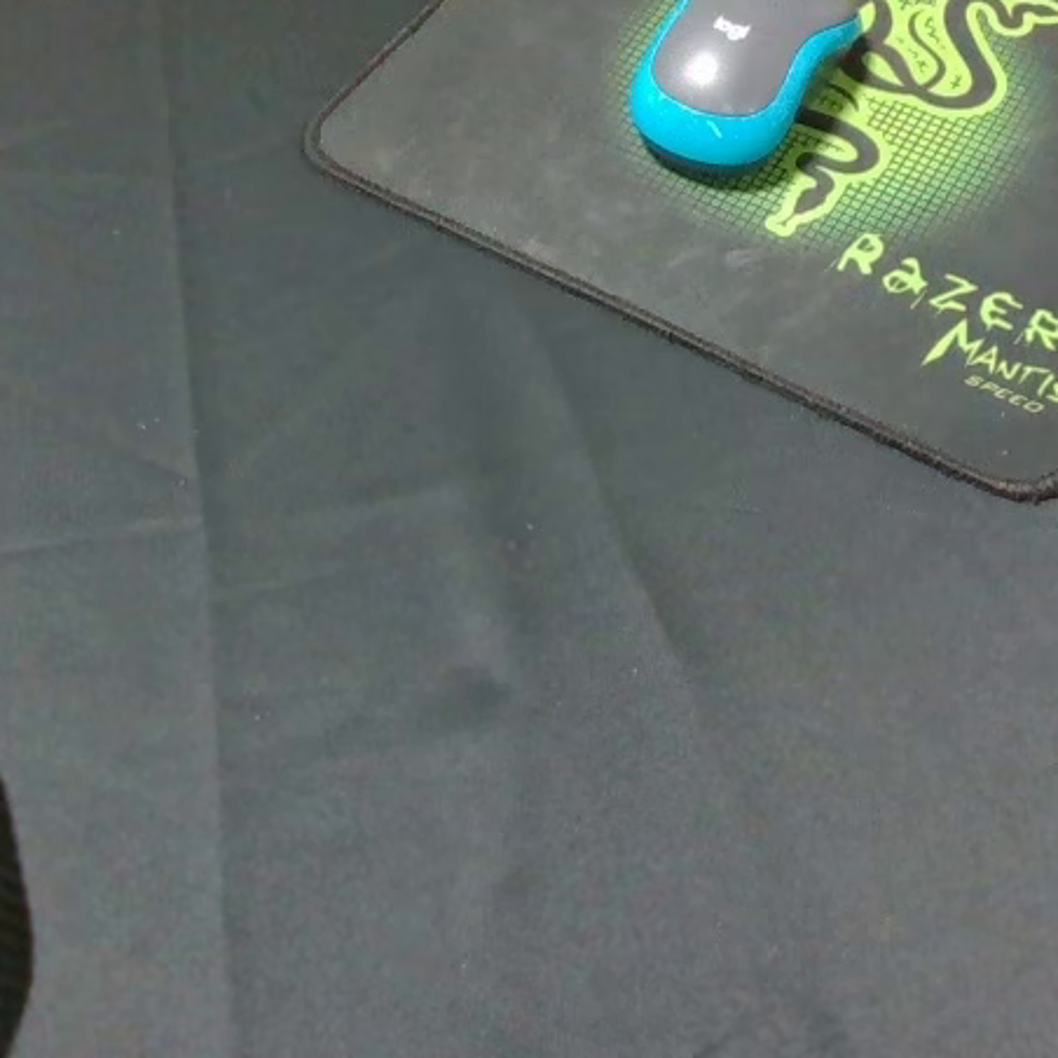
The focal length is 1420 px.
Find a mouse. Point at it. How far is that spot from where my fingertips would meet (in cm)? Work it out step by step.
Where the fingertips would meet: pixel (592, 849), depth ≈ 12.4 cm
Mouse: pixel (733, 62), depth ≈ 44.3 cm
Forward = object depth − fingertip depth = 44.3 − 12.4 = 31.9 cm
Right of the fingertips ≈ 5.2 cm
Down from the fingertips ≈ -16.7 cm
Total distance = √(forward² + right² + down²) = √(31.9² + 5.2² + (-16.7)²) = 36.4 cm
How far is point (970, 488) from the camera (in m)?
0.40
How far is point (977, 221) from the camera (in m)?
0.46
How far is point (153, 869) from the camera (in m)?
0.12
